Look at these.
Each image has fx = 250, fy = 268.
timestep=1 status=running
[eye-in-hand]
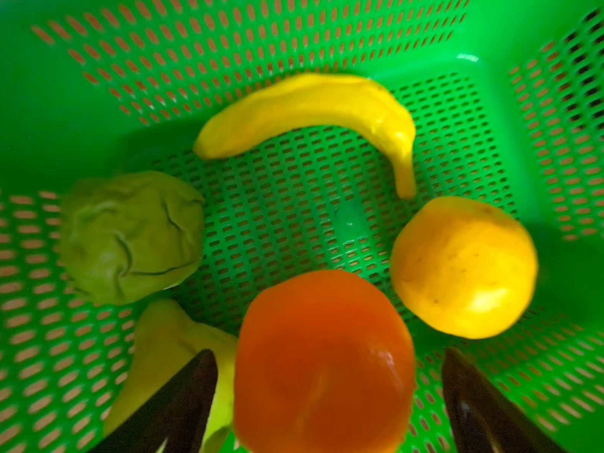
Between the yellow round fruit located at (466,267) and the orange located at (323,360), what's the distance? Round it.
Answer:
The actual distance between the yellow round fruit located at (466,267) and the orange located at (323,360) is close to 0.09 m.
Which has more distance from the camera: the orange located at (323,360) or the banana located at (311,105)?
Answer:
For the banana located at (311,105) versus the orange located at (323,360), the deeper object is the banana.
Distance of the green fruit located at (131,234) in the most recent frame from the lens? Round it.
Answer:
The estimated depth of the green fruit located at (131,234) in the most recent frame from the camera is 0.13 m.
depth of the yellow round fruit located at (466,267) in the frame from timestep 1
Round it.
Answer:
The camera sees the yellow round fruit located at (466,267) in the frame from timestep 1 at a depth of 0.12 m.
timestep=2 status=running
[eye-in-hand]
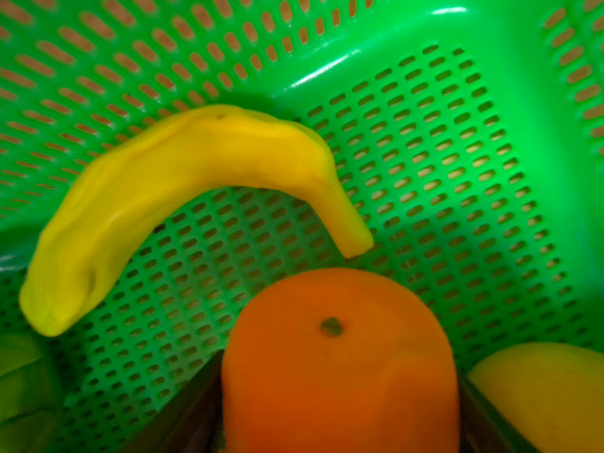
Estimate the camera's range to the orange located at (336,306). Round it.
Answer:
Along the camera's viewing axis, the orange located at (336,306) is 0.08 m out.
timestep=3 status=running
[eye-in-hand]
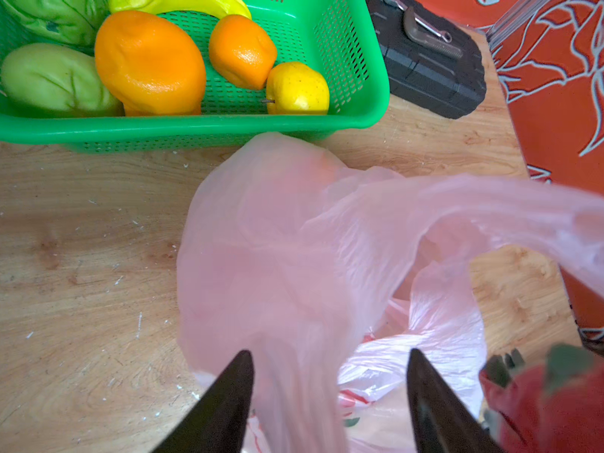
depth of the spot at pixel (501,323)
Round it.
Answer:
The estimated depth of the spot at pixel (501,323) from the camera is 0.40 m.
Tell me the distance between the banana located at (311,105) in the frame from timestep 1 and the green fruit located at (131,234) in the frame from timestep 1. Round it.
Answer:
The vector from the banana located at (311,105) in the frame from timestep 1 to the green fruit located at (131,234) in the frame from timestep 1 has a length of 0.12 m.
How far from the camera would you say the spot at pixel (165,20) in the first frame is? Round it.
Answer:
The camera is separated from the spot at pixel (165,20) in the first frame by 0.13 m.
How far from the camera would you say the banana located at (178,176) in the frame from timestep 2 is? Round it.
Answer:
The banana located at (178,176) in the frame from timestep 2 is at a depth of 0.10 m.
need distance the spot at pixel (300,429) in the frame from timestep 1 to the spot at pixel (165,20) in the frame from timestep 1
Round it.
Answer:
Between the spot at pixel (300,429) in the frame from timestep 1 and the spot at pixel (165,20) in the frame from timestep 1, the distance is 0.18 m.
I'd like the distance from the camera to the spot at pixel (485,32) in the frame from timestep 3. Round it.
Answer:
The camera is separated from the spot at pixel (485,32) in the frame from timestep 3 by 0.61 m.
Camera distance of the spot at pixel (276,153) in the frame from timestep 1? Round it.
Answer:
The distance between the camera and the spot at pixel (276,153) in the frame from timestep 1 comes out to 0.19 m.
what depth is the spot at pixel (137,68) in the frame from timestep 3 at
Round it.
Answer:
The distance from the camera to the spot at pixel (137,68) in the frame from timestep 3 is 0.20 m.
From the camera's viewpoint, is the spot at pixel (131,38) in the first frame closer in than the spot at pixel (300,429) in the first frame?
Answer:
No.
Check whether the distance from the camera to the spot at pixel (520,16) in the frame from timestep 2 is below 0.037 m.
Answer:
No.
